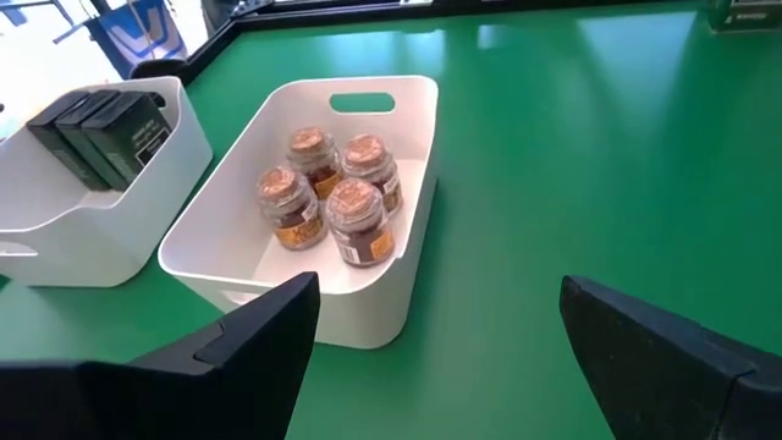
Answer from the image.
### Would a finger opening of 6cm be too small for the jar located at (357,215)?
no

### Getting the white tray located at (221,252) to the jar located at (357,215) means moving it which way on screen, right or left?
right

